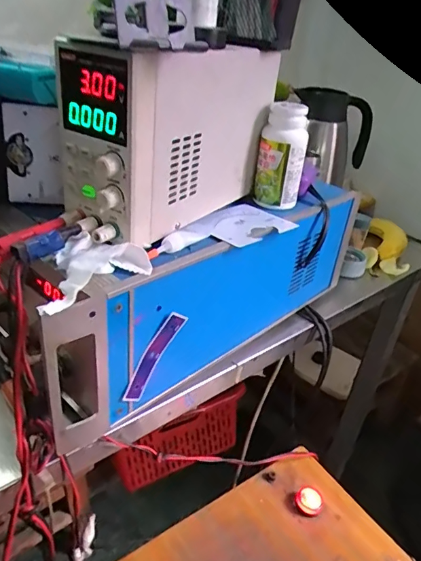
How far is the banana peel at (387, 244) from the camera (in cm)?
78.4
